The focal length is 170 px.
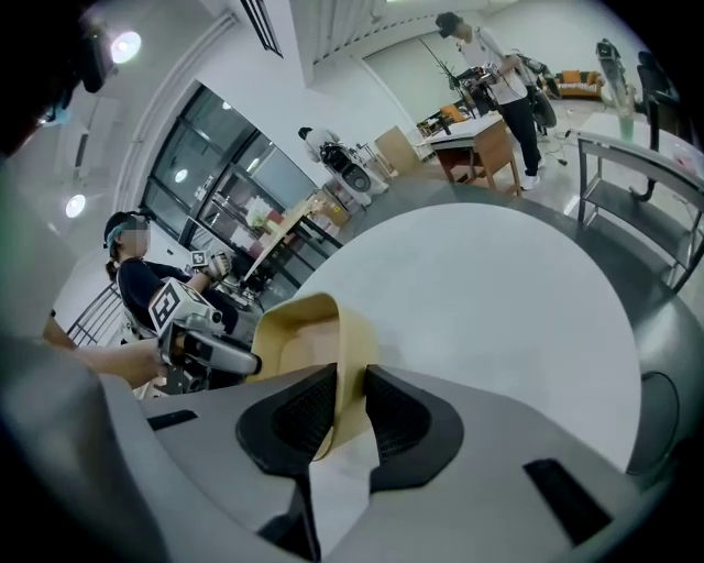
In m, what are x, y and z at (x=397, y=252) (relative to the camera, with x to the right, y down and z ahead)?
(0.065, -0.049, 0.237)

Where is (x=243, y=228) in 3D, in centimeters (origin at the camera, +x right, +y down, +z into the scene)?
(-263.3, -139.4, 347.4)

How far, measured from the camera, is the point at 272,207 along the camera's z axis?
3.335 meters

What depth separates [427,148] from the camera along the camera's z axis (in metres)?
2.773

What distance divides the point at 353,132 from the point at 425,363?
3.883 meters

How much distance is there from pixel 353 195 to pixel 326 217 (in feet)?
1.992

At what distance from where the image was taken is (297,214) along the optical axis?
41.61 inches

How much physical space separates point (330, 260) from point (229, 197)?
14.147ft

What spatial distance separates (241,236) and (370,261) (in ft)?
14.677

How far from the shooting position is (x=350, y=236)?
93.34 inches

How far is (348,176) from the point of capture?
2.214 m

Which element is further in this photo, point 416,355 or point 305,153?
point 305,153

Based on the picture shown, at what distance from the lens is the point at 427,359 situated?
5.57 inches

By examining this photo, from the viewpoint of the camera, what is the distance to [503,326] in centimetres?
10.9

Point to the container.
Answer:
[303,334]

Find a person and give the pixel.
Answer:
(494, 55)

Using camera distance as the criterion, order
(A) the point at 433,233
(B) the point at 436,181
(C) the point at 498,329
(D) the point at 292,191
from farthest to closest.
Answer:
(D) the point at 292,191
(B) the point at 436,181
(A) the point at 433,233
(C) the point at 498,329

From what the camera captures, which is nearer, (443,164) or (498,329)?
(498,329)

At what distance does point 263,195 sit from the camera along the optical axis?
3.166m
